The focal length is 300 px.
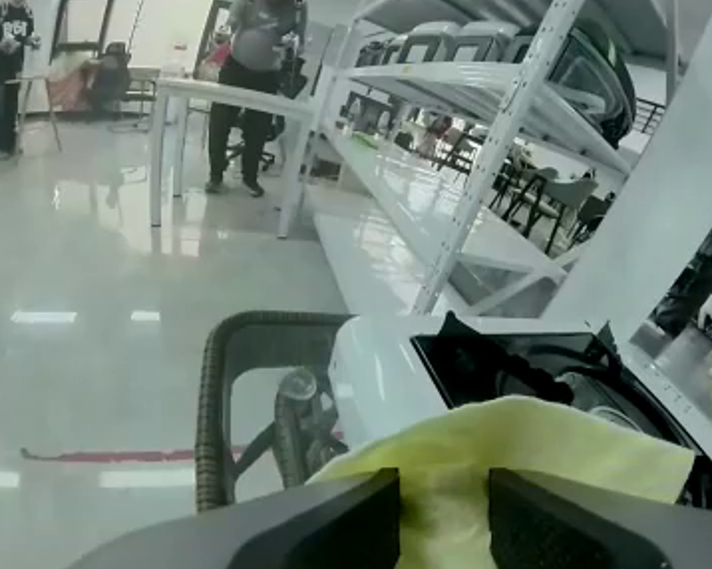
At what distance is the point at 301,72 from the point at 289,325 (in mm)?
3185

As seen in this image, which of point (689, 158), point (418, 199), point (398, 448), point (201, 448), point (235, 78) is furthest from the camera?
point (235, 78)

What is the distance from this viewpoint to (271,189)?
8.440 feet

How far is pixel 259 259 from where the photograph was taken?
1.648 meters

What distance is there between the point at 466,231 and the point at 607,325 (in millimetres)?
430

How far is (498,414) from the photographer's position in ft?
0.286

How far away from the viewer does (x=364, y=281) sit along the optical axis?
54.79 inches

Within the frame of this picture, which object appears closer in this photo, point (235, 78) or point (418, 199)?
point (418, 199)

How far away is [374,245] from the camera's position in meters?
1.763

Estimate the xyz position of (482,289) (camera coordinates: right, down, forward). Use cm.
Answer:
(59.1, 1.5, 133.4)

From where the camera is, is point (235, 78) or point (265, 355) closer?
point (265, 355)

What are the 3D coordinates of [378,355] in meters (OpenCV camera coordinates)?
(0.011, 0.037, 0.154)

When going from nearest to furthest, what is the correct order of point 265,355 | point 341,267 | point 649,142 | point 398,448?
point 398,448 < point 265,355 < point 649,142 < point 341,267

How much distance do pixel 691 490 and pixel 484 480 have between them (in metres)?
0.172

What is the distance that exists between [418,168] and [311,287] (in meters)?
0.909

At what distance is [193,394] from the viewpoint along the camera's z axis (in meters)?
0.912

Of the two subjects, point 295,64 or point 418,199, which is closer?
point 418,199

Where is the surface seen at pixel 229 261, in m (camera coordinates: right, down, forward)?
(-0.646, -0.122, 1.572)

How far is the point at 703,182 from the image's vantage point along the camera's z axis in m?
0.406

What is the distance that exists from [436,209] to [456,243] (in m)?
0.450

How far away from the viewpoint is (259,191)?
2.465 meters

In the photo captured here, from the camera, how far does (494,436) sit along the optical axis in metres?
0.086

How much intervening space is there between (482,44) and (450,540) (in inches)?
44.80
